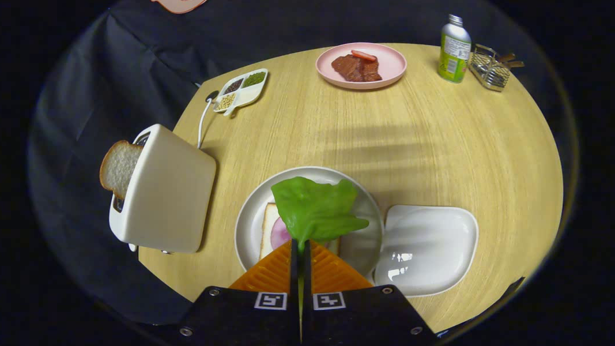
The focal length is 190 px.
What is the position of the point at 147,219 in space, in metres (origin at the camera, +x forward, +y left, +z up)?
(0.188, 0.224, -0.079)

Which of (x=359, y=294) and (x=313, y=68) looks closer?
(x=359, y=294)

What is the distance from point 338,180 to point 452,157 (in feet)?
0.601

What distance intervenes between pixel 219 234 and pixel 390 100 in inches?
16.46

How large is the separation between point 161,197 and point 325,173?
246mm

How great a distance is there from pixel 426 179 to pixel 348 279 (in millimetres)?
208

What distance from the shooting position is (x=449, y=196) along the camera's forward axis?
0.204 meters

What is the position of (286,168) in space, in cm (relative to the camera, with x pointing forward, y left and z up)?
(30.9, 3.4, 0.9)

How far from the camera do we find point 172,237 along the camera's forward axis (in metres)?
0.229

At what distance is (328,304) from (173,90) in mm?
1099

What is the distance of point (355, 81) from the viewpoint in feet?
1.035

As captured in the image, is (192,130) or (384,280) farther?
(192,130)

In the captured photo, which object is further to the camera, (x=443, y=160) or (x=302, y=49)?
(x=302, y=49)

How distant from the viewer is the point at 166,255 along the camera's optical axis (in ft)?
1.041

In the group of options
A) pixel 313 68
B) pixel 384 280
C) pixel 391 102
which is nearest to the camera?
pixel 384 280

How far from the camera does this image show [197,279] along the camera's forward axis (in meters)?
0.268

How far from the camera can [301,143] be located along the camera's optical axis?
0.321 meters

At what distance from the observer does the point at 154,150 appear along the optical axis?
205mm

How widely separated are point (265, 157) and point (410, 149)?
0.245 m

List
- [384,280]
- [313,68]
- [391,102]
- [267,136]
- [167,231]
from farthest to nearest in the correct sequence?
[313,68] → [267,136] → [391,102] → [167,231] → [384,280]

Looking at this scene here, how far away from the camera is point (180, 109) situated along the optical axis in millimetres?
792

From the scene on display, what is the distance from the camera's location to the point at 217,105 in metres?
0.455

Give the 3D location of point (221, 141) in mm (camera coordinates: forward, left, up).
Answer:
(396, 197, 81)
